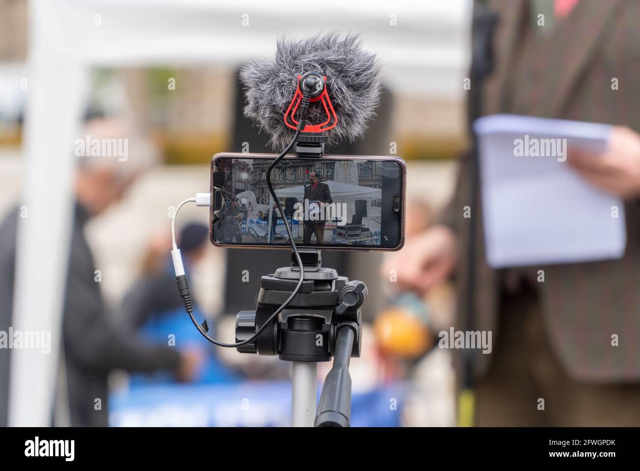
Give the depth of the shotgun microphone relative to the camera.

740 millimetres

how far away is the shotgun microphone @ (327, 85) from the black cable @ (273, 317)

187 millimetres

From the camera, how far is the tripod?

749 millimetres

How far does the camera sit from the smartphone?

744 millimetres

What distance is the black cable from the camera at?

732 millimetres

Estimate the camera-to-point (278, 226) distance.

749 millimetres

